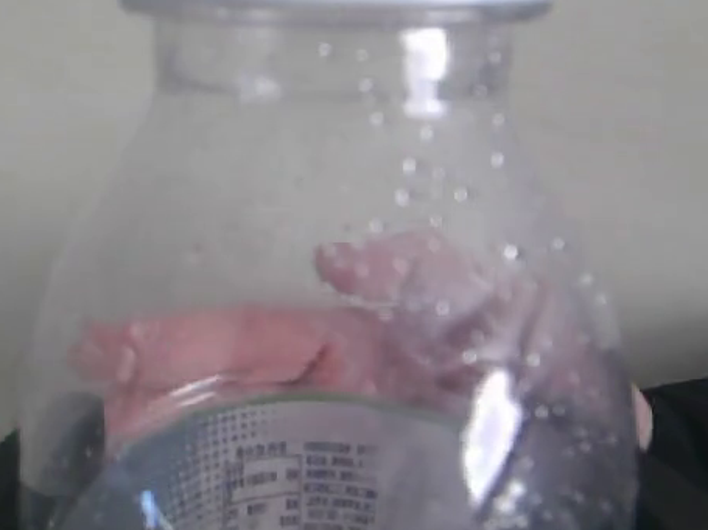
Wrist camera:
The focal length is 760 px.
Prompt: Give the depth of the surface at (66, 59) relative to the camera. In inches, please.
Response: 11.3

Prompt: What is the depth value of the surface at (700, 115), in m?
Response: 0.330

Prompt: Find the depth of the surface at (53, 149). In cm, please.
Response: 28.3

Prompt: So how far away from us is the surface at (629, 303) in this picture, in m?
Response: 0.317

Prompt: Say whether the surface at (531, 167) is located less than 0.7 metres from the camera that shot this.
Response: Yes

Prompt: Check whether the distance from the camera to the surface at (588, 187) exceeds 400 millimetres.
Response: No

